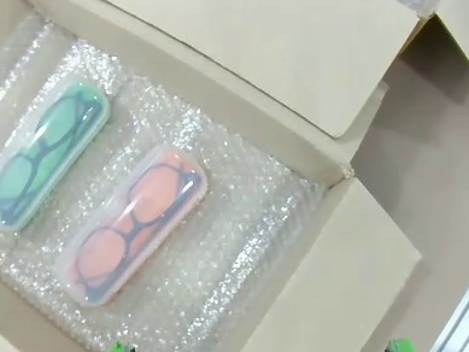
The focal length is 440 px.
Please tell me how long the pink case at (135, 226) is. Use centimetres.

about 17.5 cm

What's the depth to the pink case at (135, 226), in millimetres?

about 402 mm

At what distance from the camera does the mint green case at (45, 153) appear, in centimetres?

about 38.0 cm

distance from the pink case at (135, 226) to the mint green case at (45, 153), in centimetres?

about 11.2 cm

